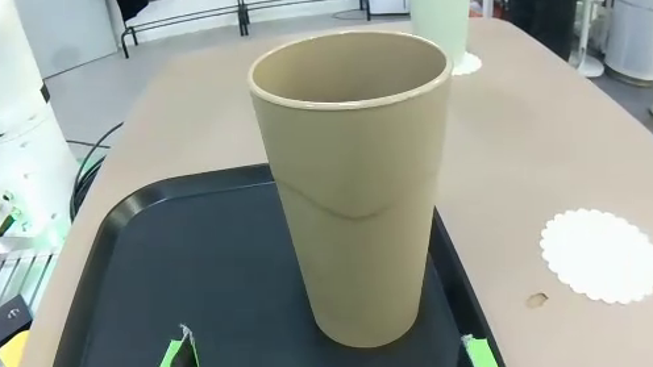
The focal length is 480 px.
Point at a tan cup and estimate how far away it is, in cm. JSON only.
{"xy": [374, 175], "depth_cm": 18.1}
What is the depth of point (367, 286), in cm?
22.9
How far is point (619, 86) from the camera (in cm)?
243.5
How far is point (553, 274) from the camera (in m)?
0.300
